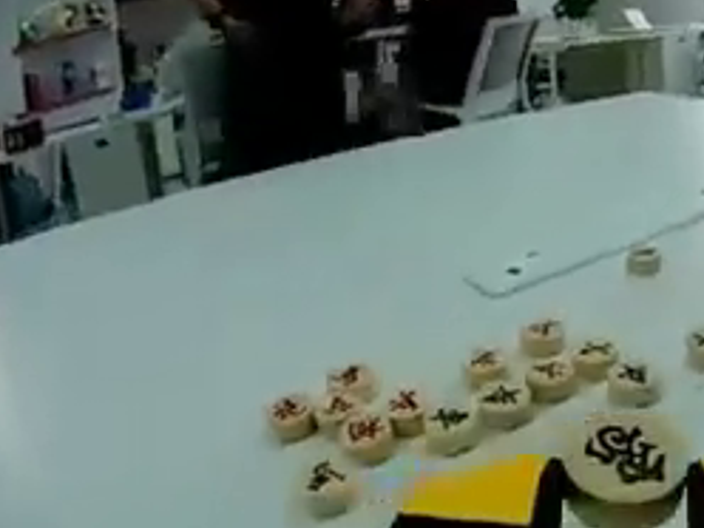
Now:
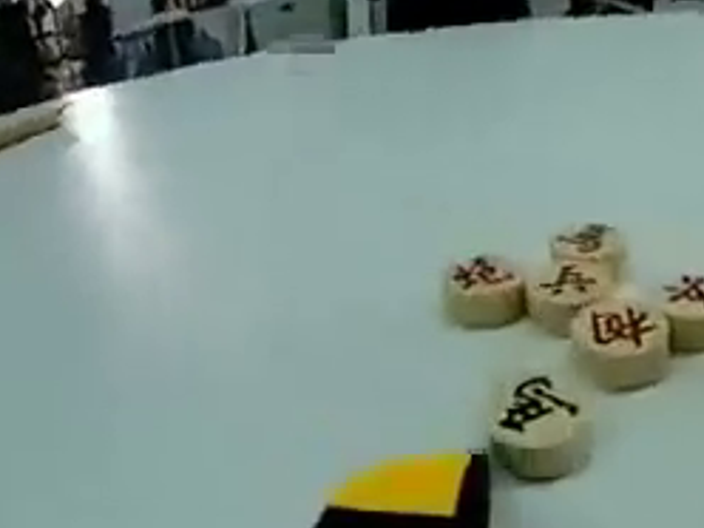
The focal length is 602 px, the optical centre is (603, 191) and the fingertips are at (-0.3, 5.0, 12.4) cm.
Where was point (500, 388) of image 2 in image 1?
[305, 475]
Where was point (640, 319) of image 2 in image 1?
[375, 423]
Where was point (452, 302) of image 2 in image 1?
[273, 429]
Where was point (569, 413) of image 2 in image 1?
[340, 480]
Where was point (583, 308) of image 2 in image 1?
[344, 421]
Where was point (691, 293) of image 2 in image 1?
[404, 403]
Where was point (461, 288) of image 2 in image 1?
[277, 420]
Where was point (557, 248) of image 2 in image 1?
[331, 384]
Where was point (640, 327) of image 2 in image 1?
[374, 429]
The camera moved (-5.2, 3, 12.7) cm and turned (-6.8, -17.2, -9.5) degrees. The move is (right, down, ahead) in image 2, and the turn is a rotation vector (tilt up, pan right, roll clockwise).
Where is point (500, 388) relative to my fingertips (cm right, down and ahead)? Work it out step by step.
Same point in image 1: (305, 475)
Lens distortion: too large to triangulate
Estimated depth ≈ 13.8 cm
Right of the camera ≈ -2.5 cm
Down from the camera ≈ 4.7 cm
Offset = (right, down, depth) − fingertips = (-2.5, 4.7, 13.8) − (-0.3, 5.0, 12.4) = (-2.2, -0.3, 1.4) cm
Would closing now pinch that exact spot? maybe
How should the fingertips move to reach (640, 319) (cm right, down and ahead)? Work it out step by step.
Same point in image 1: (375, 423)
Lens distortion: too large to triangulate
Estimated depth ≈ 16.5 cm
Right of the camera = (x − centre x) × depth / focal length = (640 − 603) × 16.5 / 602 = 1.0 cm
Down from the camera = (y − centre y) × depth / focal length = (319 − 191) × 16.5 / 602 = 3.5 cm
Offset = (right, down, depth) − fingertips = (1.0, 3.5, 16.5) − (-0.3, 5.0, 12.4) = (1.3, -1.5, 4.1) cm
Would closing now pinch that exact spot? no
